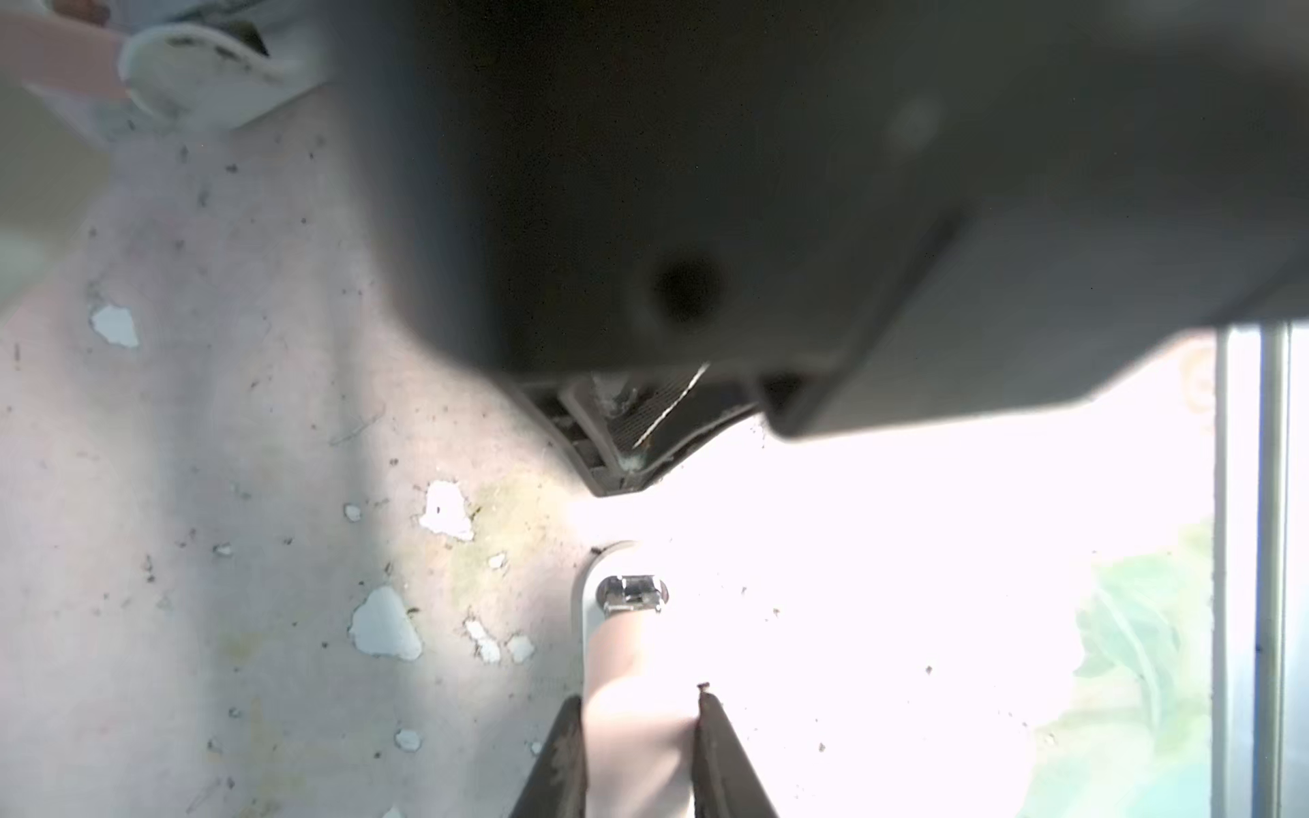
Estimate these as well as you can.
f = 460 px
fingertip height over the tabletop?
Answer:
4 centimeters
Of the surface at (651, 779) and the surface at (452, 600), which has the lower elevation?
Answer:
the surface at (452, 600)
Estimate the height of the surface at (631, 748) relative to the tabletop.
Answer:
5 centimeters
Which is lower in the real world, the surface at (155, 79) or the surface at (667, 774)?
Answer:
the surface at (155, 79)
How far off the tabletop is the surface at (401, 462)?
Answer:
0 centimeters
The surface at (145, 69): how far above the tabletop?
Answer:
2 centimeters
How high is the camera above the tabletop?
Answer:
13 centimeters
